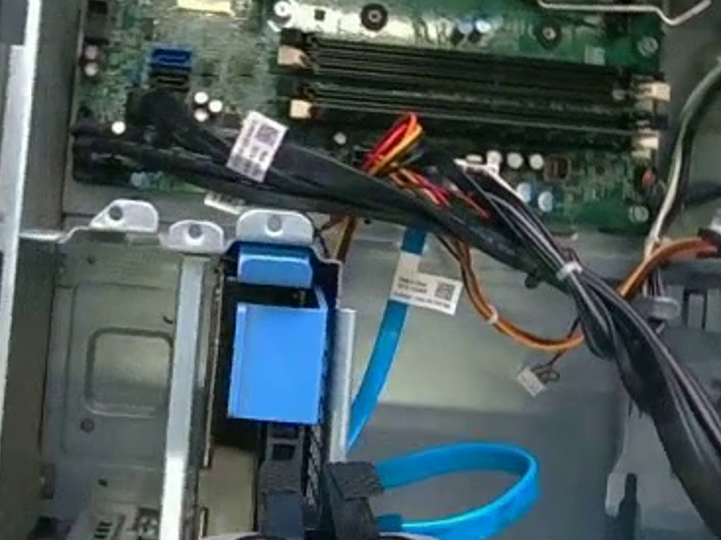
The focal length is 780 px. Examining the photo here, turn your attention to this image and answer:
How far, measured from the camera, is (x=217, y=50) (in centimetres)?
31.1

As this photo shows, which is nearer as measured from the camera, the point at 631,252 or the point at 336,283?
the point at 336,283

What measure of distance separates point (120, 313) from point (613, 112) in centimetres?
22.0

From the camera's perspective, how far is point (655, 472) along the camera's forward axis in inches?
11.98

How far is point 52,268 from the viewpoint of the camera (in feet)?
1.004

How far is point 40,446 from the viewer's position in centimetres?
31.3

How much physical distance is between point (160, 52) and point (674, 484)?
254mm

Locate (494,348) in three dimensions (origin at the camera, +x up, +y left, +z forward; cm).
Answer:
(-3.3, -5.7, 35.2)

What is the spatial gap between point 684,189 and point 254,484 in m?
0.239

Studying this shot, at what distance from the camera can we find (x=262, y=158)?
0.798 ft

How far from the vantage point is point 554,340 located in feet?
1.098

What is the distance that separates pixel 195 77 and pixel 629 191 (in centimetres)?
18.9

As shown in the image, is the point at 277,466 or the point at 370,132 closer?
the point at 277,466

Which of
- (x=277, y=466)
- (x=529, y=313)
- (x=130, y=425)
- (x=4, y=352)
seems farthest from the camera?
(x=529, y=313)

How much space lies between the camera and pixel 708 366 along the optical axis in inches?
11.69

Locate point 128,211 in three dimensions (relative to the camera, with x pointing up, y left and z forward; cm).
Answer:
(1.3, 5.2, 17.2)

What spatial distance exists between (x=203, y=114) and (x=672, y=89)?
0.676 ft

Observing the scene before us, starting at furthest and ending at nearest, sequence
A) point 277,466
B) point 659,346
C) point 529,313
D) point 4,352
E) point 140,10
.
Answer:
1. point 529,313
2. point 140,10
3. point 659,346
4. point 277,466
5. point 4,352

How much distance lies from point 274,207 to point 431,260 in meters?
0.066

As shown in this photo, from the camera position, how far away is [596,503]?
364 millimetres

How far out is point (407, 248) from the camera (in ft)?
0.932

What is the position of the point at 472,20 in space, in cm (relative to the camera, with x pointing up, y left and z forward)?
(10.4, -4.7, 32.6)

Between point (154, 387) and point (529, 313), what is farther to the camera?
point (529, 313)
